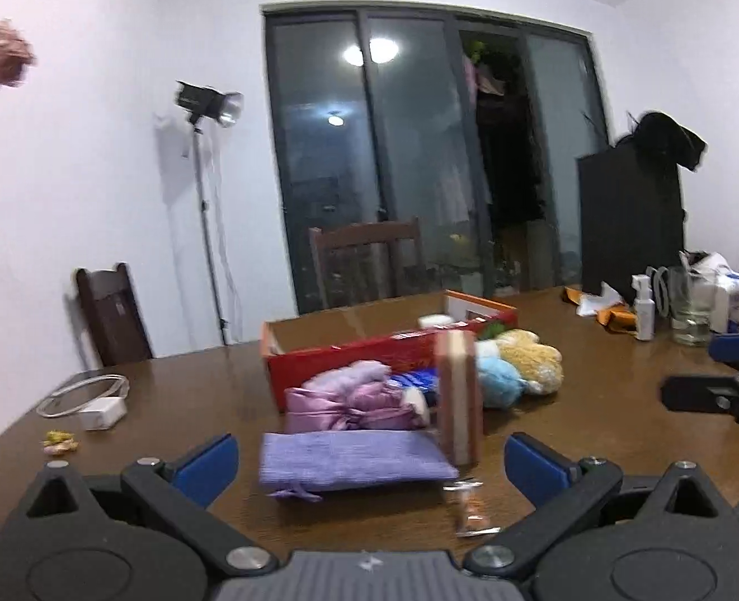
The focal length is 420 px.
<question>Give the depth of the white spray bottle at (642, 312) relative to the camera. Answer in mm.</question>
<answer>530</answer>
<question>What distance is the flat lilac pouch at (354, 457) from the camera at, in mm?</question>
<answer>287</answer>
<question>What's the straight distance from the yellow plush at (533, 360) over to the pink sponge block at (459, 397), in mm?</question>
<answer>150</answer>
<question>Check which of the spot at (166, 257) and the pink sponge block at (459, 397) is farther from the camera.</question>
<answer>spot at (166, 257)</answer>
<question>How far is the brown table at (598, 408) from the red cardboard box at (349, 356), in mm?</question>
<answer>279</answer>
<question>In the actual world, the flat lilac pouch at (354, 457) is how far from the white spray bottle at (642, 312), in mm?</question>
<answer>494</answer>
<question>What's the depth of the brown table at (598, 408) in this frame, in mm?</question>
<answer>369</answer>
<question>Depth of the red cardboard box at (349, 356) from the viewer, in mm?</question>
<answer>475</answer>
